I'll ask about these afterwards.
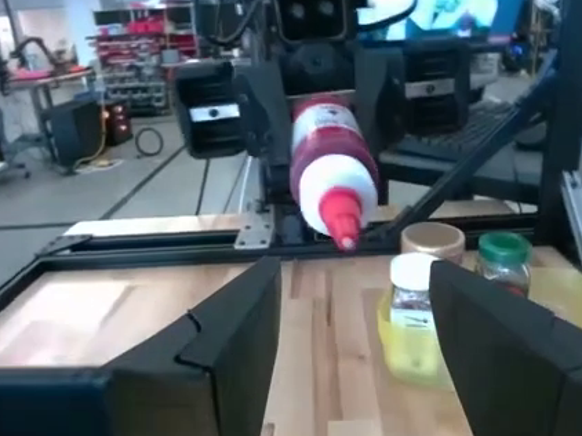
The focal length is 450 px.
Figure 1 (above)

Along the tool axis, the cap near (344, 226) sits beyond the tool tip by 3.8 cm.
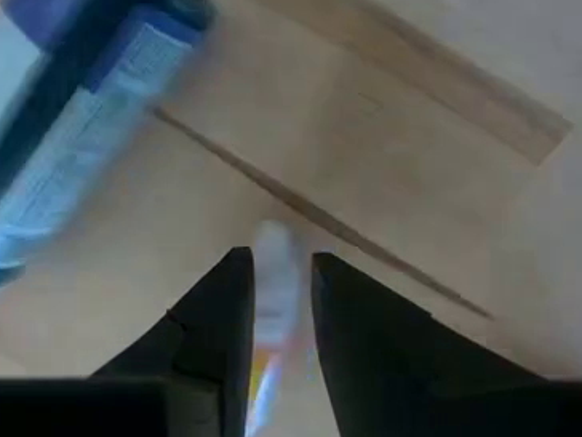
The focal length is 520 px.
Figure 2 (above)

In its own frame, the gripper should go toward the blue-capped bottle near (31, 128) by 4.7 cm left and 3.2 cm up.
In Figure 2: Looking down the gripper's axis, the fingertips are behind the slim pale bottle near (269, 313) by 1.8 cm.
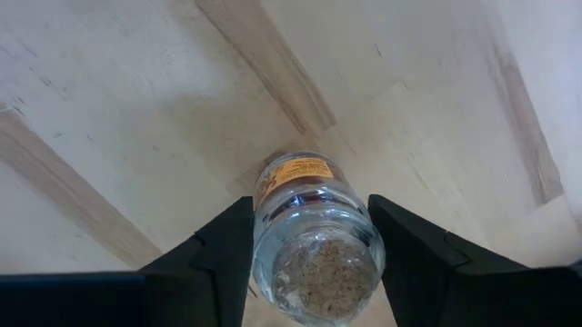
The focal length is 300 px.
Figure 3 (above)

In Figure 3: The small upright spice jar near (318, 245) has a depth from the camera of 7.5 cm.
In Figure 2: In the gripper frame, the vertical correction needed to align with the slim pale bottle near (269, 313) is 2.2 cm down.
